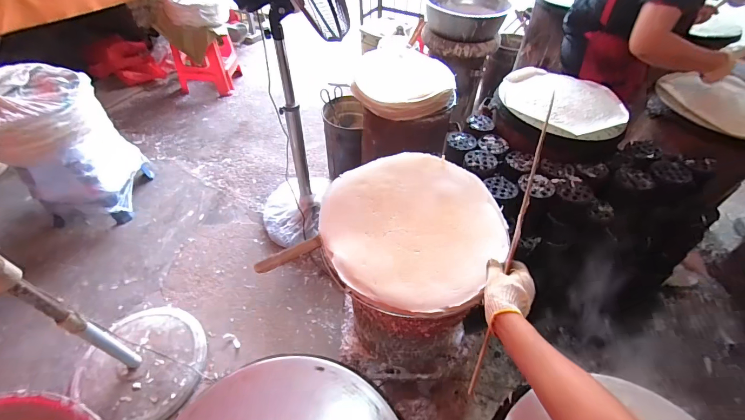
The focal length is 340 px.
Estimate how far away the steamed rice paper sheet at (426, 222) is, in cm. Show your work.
Opposite edges: (319, 230), (507, 230)
Real span ≈ 38.7 cm
Apparent span = 507 - 319 = 188 px
Depth = focal length * real span / apparent span = 340 * 38.7 / 188 = 70.0 cm
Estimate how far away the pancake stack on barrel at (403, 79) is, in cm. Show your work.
Opposite edges: (350, 84), (456, 83)
Real span ≈ 42.0 cm
Apparent span = sqrt((456 - 350)^2 + (84 - 83)^2) = 106 px
Depth = focal length * real span / apparent span = 340 * 42.0 / 106 = 134.7 cm
